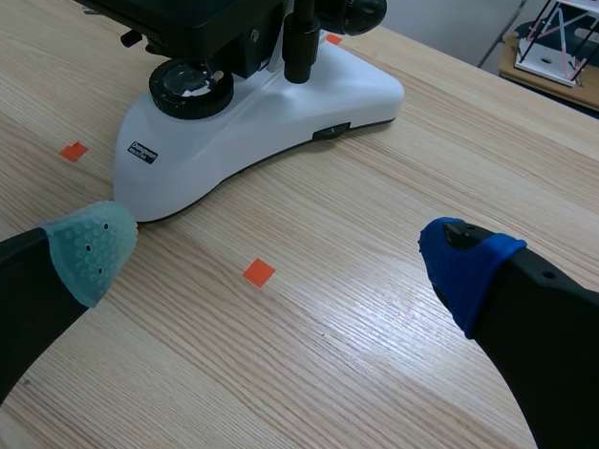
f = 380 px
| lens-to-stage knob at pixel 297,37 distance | 27 cm |
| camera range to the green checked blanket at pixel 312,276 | no green checked blanket in view |
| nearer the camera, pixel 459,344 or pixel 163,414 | pixel 163,414 |
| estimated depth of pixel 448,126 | 42 cm |
